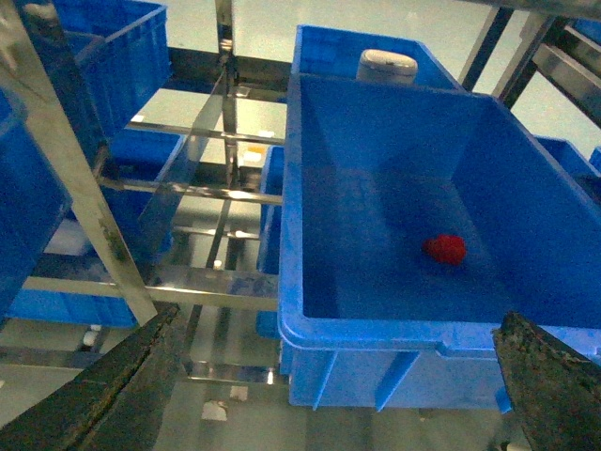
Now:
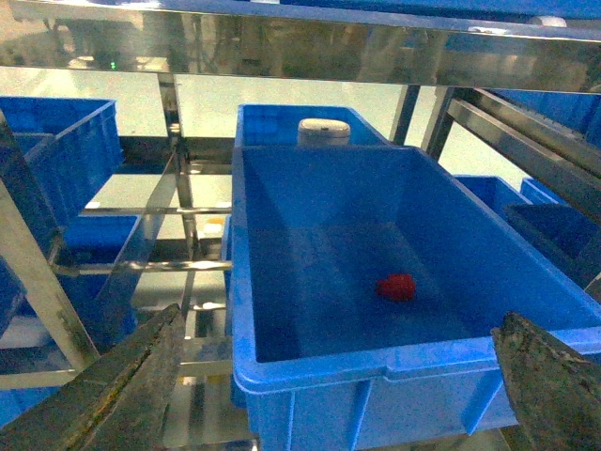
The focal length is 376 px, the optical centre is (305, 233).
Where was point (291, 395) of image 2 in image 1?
[334, 354]
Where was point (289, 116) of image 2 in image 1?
[351, 44]
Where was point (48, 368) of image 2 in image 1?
[91, 279]
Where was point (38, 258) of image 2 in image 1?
[83, 168]
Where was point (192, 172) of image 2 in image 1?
[238, 95]
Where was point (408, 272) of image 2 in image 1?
[458, 233]
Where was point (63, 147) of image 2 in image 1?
[112, 53]
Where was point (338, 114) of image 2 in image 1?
[406, 47]
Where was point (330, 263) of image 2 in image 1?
[376, 212]
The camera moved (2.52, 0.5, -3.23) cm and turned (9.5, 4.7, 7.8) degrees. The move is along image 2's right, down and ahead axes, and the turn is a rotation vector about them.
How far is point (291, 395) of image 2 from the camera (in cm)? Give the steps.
In image 1: (334, 354)
Lens distortion: small
With the camera's turn undone = (334, 354) rotated by (-9.5, -4.7, -7.8) degrees = (326, 423)
Parallax in x = 326 - 291 = 35 px
Pixels from centre = 326 - 305 = 21 px
Depth = (focal length * move right - pixels from centre * move ahead) / parallax = (376 * 2.52 - 21 * (-3.23)) / 35 = (947.52 - (-67.83)) / 35 = 1015.35 / 35 = 29.0 cm
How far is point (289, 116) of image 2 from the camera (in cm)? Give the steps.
In image 1: (351, 44)
Lens distortion: small
With the camera's turn undone = (351, 44) rotated by (-9.5, -4.7, -7.8) degrees = (298, 115)
Parallax in x = 298 - 289 = 9 px, too small to triangulate
Depth by eye ≈ 108.4 cm
